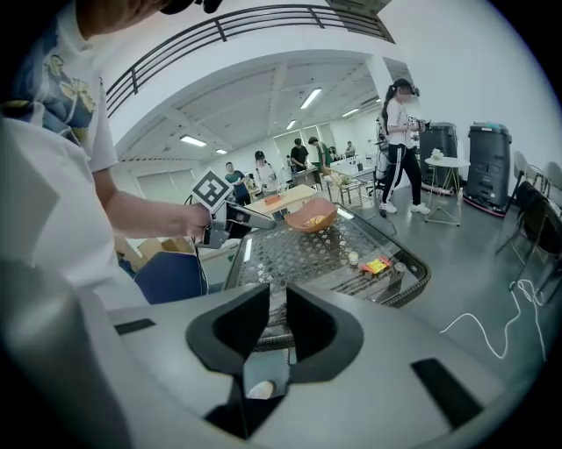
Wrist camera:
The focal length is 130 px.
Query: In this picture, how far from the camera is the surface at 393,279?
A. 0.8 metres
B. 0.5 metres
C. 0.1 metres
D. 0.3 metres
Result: D. 0.3 metres
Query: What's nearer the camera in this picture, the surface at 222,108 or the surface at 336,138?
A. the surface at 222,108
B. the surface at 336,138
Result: A. the surface at 222,108
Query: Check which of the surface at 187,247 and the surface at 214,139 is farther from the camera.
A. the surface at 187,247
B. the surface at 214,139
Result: B. the surface at 214,139
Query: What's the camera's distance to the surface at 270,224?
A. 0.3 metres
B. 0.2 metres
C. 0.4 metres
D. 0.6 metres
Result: A. 0.3 metres
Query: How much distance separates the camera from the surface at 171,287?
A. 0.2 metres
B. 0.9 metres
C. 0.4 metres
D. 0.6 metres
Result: D. 0.6 metres
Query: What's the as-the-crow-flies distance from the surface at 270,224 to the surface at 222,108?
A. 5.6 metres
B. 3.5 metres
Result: B. 3.5 metres
